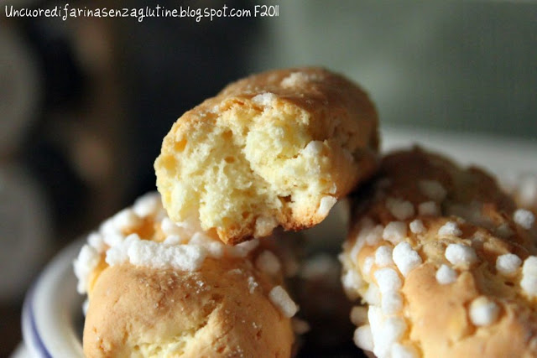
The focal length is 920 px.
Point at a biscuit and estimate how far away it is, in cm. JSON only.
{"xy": [268, 153], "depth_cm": 17.4}
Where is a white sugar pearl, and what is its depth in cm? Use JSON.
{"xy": [461, 254], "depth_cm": 16.6}
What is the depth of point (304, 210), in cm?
17.5
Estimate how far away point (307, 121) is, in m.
0.171
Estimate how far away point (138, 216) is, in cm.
19.6
